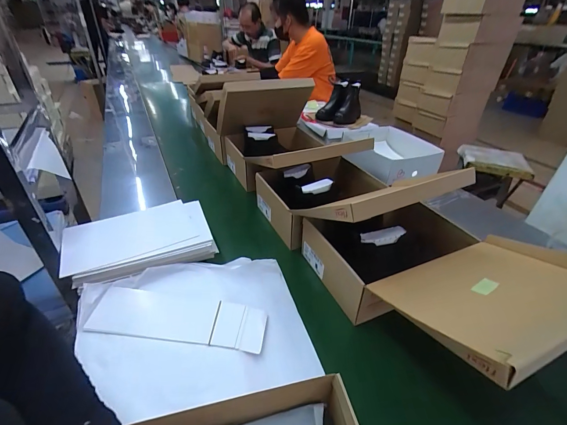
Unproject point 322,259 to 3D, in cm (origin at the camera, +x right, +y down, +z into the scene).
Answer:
(9.6, 11.5, 70.7)

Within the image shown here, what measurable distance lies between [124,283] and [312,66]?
5.263 ft

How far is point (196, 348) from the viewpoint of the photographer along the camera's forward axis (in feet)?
1.804

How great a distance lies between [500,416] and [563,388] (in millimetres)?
117

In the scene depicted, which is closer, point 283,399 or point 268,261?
point 283,399

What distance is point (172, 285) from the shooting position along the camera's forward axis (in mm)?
665

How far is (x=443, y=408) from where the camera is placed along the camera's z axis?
573 millimetres

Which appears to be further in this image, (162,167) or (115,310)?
(162,167)

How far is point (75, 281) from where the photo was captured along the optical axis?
0.627 meters

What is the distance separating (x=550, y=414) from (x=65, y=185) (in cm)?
140.7

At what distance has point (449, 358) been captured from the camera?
1.979 feet

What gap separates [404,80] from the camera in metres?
2.129

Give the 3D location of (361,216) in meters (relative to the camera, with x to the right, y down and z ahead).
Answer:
(0.144, 0.007, 0.534)

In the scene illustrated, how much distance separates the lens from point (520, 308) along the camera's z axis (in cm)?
45.2

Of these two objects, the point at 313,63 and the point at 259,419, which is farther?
the point at 313,63

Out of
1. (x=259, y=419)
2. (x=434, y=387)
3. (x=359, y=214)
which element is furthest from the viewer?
(x=434, y=387)

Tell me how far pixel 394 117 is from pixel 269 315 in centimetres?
227.3

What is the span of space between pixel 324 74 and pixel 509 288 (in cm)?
167.7

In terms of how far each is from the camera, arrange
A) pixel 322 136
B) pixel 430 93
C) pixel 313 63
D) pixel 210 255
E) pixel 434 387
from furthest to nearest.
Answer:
1. pixel 430 93
2. pixel 313 63
3. pixel 322 136
4. pixel 210 255
5. pixel 434 387

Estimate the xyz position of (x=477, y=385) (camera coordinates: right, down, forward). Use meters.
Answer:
(0.378, 0.337, 0.564)

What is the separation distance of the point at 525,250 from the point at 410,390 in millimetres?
380

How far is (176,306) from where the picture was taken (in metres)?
0.622

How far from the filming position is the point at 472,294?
1.612ft
